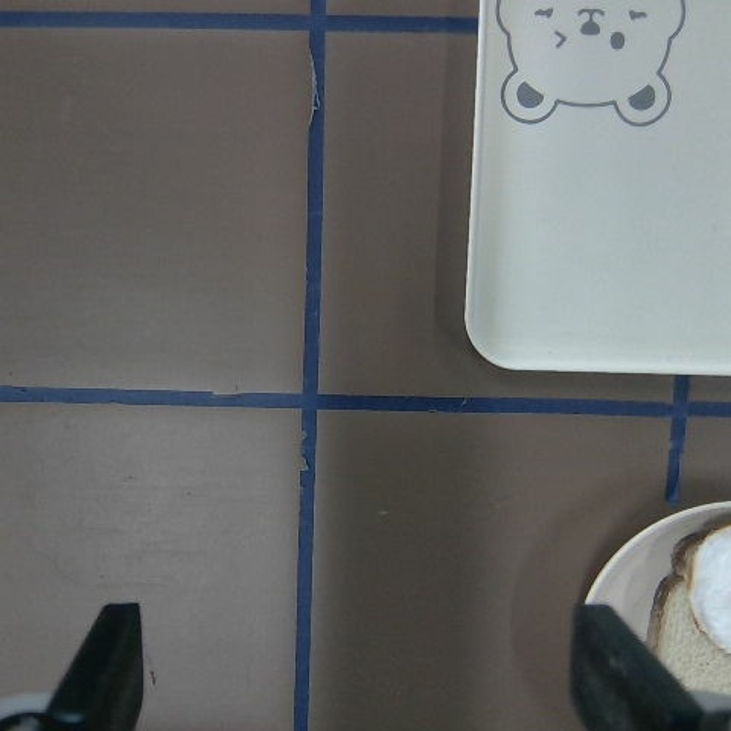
The bread seen at [686, 651], left of the hand or right of it?
A) left
B) right
B
If the hand keeps moving straight where it points, how far until the fingertips are level with the bread seen at [686, 651]?
A) 19.5 cm
B) 13.2 cm
C) 28.7 cm
C
wrist view, how much up or down to line the jaws with the bread seen at [686, 651]?
A) up by 16.1 cm
B) down by 16.1 cm
B
